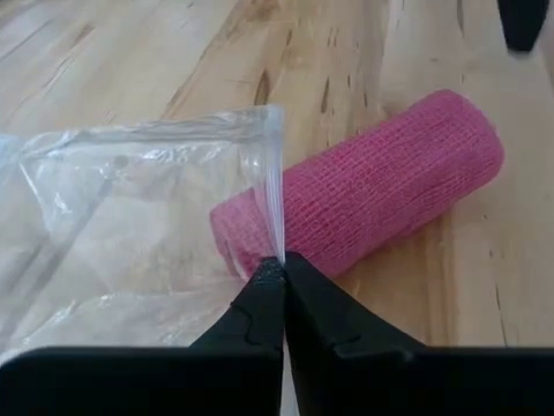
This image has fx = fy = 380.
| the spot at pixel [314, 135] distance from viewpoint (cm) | 21.3 |
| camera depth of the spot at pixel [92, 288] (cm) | 16.2 |
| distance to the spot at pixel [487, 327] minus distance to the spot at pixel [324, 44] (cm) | -14.0 |
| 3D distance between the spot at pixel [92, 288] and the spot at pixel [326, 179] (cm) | 11.4 |
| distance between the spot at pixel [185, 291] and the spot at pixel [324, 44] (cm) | 20.9 |
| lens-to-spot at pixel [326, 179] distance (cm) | 13.1 |
